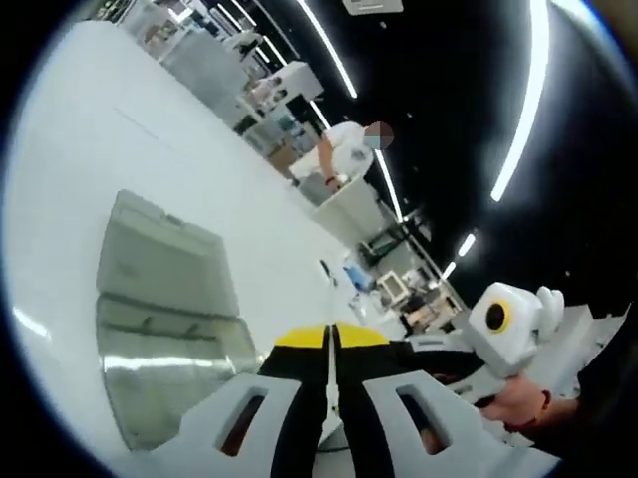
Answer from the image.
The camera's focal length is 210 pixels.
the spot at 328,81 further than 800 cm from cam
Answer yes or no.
No
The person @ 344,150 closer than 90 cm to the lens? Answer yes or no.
No
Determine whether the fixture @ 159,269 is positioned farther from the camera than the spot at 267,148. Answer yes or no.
No
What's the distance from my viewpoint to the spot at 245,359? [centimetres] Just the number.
18.5
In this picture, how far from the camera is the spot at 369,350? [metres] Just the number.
0.077
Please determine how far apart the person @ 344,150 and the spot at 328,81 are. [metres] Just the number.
3.883
